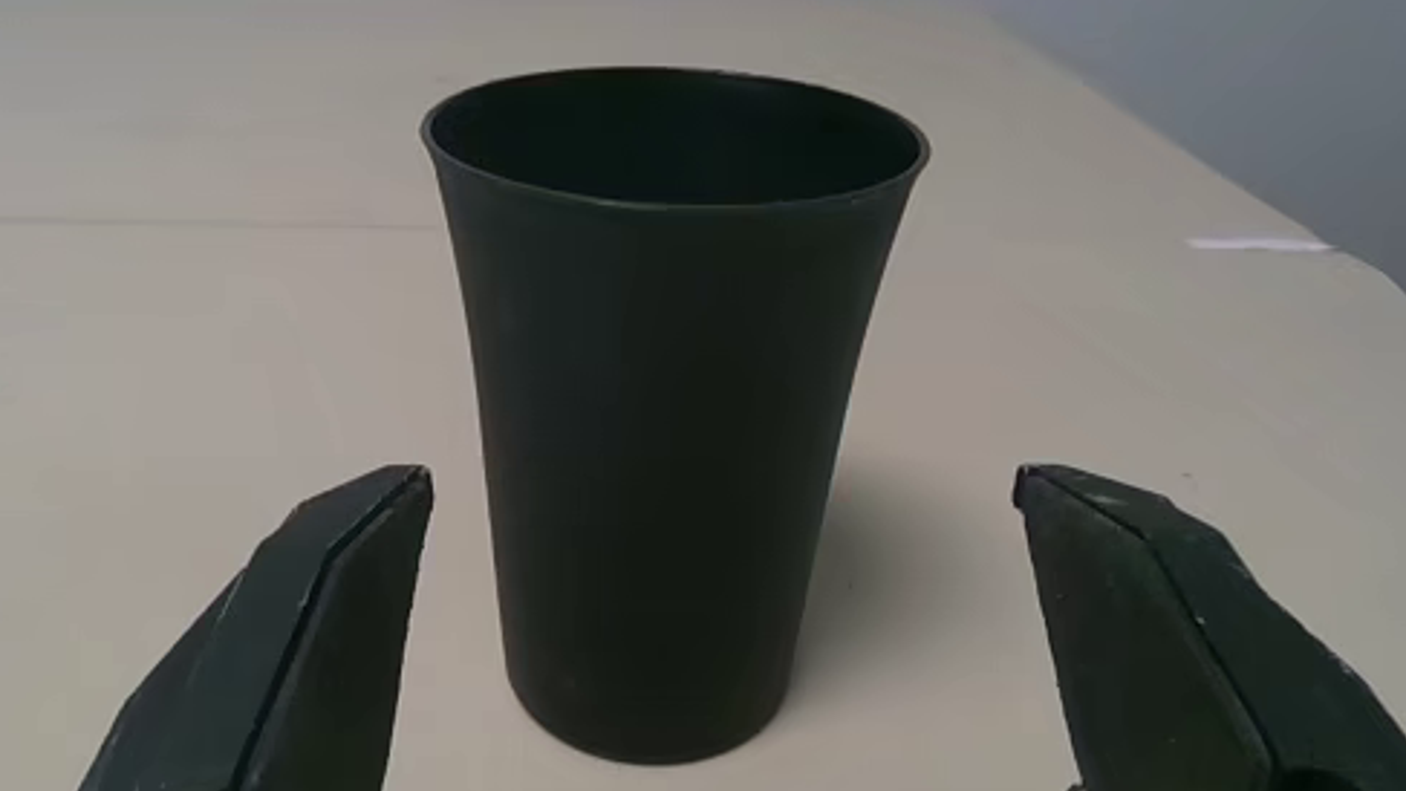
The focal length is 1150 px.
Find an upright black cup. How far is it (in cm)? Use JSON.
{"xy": [674, 411], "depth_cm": 18.2}
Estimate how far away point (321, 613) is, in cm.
9.4
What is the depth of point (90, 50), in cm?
74.9
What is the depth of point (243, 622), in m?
0.091
